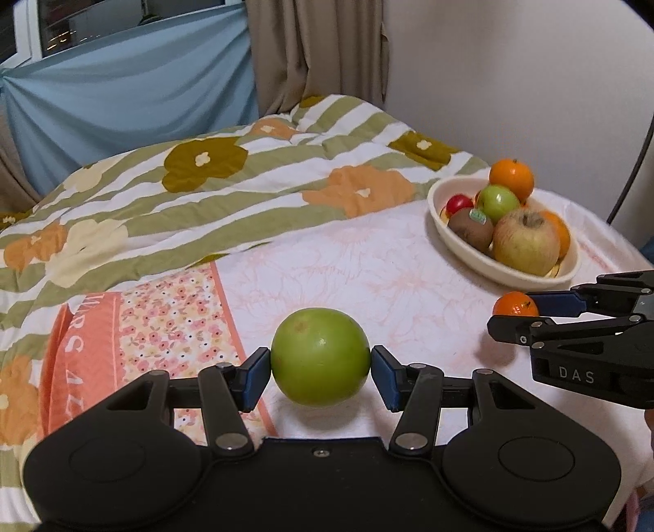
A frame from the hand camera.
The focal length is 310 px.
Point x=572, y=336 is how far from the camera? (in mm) The camera is 113mm from point x=572, y=336.
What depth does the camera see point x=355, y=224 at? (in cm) Looks like 33.5cm.
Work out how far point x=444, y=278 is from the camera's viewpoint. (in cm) I'd say 27.4cm.
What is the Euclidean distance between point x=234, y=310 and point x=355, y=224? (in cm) I'd say 16.6cm.
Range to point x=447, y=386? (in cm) Maybe 9.6cm.
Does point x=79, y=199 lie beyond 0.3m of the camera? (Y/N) Y
